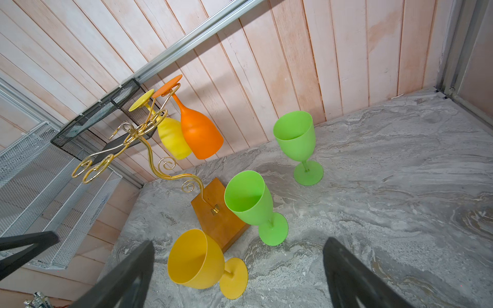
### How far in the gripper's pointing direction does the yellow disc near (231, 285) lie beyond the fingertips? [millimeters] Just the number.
160

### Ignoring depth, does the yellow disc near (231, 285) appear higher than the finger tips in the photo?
no

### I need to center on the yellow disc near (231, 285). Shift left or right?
left

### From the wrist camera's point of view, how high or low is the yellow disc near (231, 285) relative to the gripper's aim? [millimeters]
down by 336

